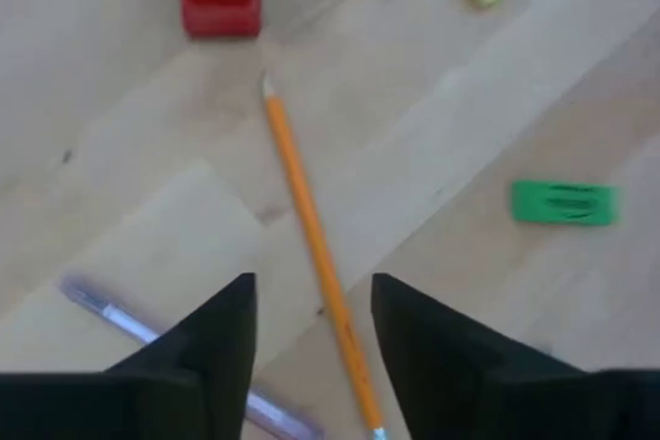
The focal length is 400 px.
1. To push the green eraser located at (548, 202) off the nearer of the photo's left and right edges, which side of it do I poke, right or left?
left
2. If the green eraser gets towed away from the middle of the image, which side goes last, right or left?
left
